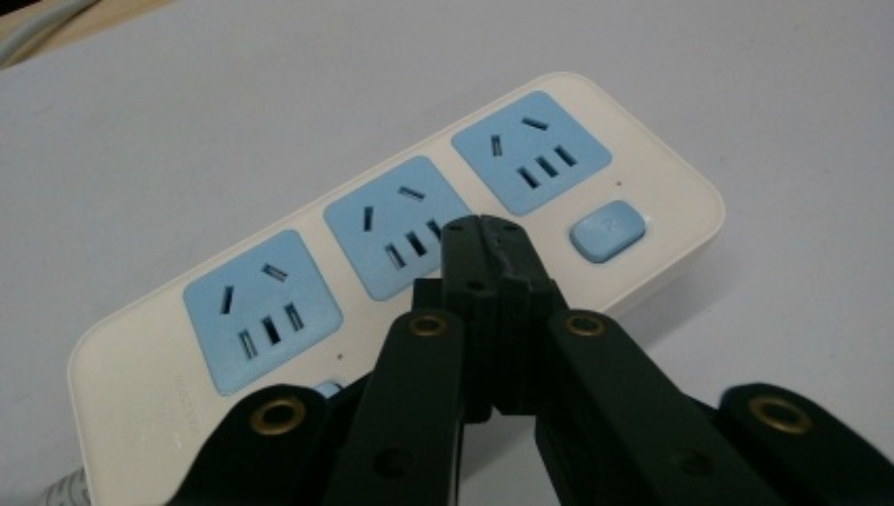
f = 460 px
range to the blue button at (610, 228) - 11.4 cm
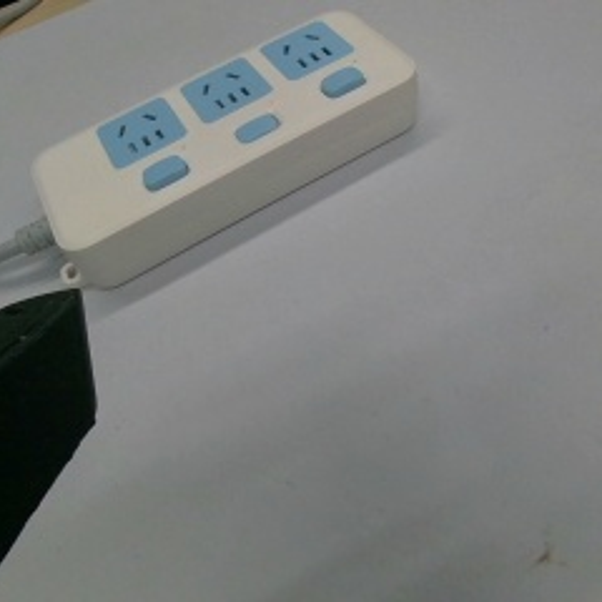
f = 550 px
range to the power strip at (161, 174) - 21.4 cm
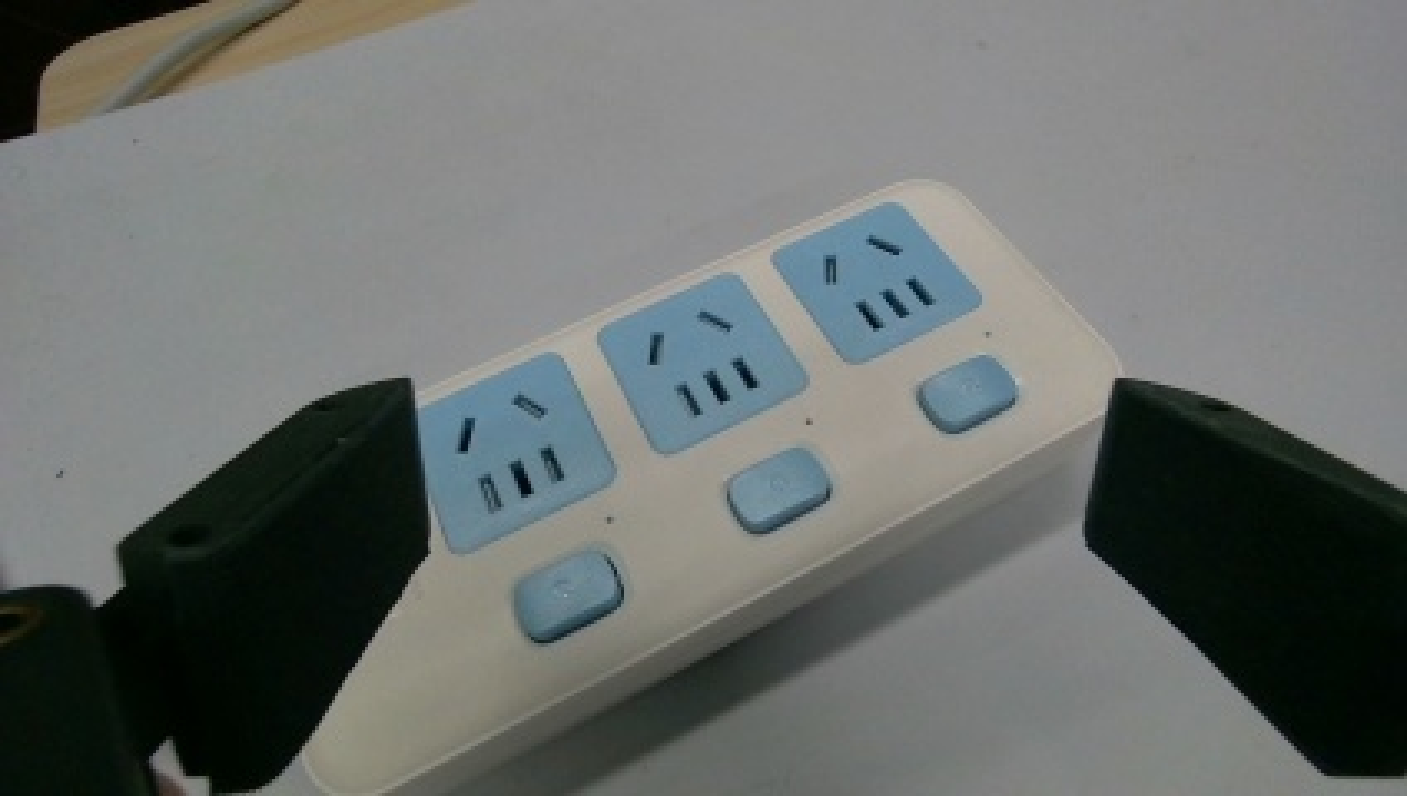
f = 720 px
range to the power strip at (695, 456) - 13.7 cm
